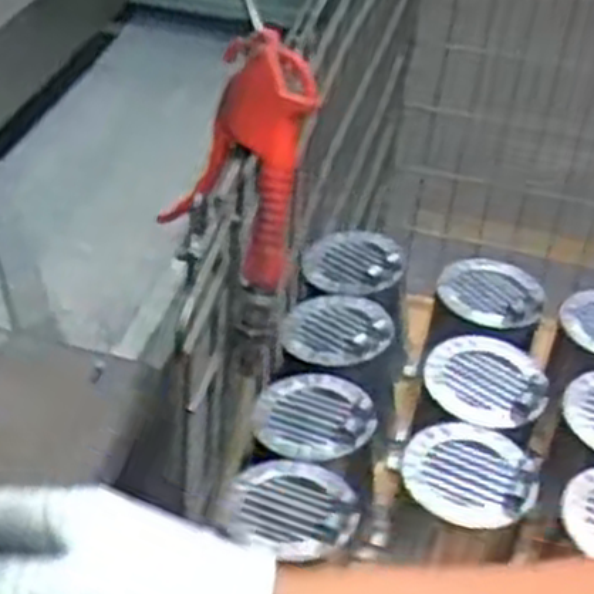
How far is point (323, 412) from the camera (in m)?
0.760
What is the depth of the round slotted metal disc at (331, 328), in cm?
84.7
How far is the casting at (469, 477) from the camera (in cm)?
72.0
